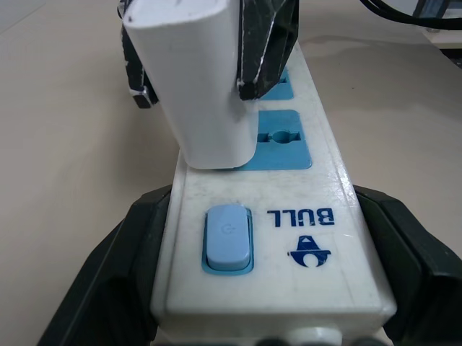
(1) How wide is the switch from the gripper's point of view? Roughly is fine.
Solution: 11 mm.
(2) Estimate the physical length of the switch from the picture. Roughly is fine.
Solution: 18 mm.
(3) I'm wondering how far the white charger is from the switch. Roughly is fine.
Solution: 38 mm.
